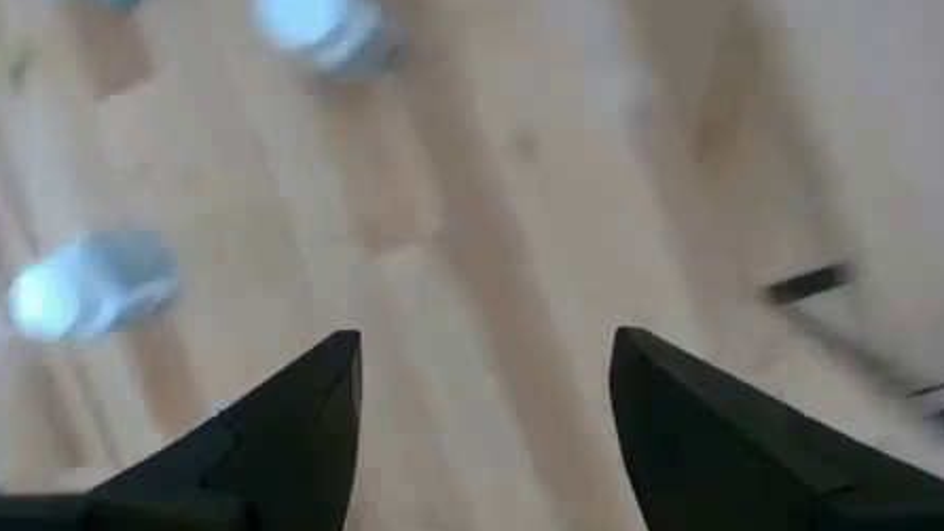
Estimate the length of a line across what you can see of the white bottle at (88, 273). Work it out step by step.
Real span ≈ 5.2 cm
Edges: (78, 240), (106, 333)
Span in pixels = √((106 - 78)² + (333 - 240)²) = 97 px
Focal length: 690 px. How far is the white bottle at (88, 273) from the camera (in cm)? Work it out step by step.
Distance = focal length · real span / span in pixels = 690 · 5.2 / 97 = 37.0 cm
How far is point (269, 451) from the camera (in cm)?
6.7
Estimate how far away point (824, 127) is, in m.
0.340
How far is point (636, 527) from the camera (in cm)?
38.3
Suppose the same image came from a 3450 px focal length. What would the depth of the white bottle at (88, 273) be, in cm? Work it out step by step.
Distance = focal length · real span / span in pixels = 3450 · 5.2 / 97 = 184.9 cm
